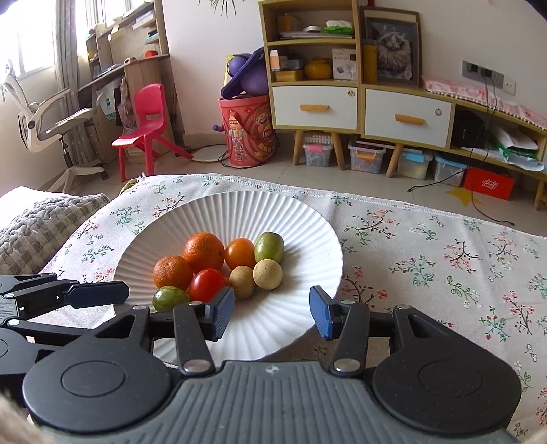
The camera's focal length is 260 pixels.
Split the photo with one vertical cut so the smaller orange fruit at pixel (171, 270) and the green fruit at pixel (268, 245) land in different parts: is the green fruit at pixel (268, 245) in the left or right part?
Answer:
Right
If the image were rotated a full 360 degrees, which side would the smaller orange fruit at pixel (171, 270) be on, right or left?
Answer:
Left
